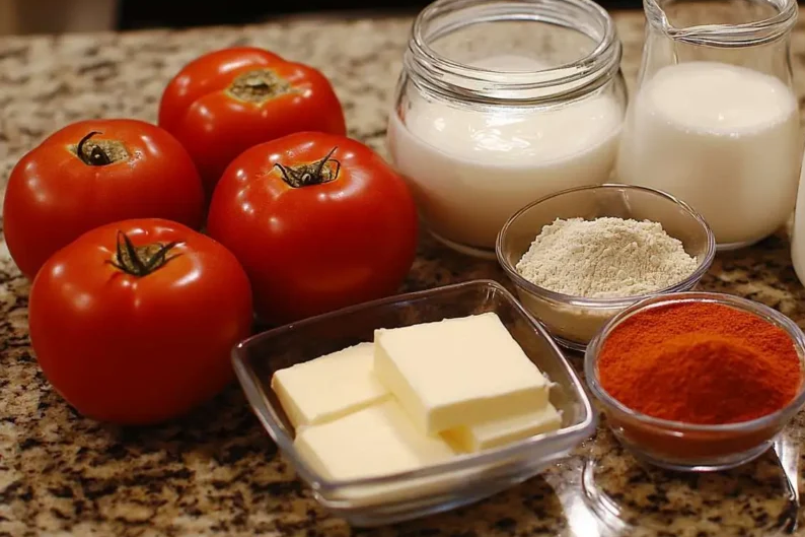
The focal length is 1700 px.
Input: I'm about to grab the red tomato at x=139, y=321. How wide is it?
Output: 7.4 cm.
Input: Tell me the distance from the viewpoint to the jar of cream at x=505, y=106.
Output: 64.9 cm.
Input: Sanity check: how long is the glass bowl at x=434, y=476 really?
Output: 11.8 cm.
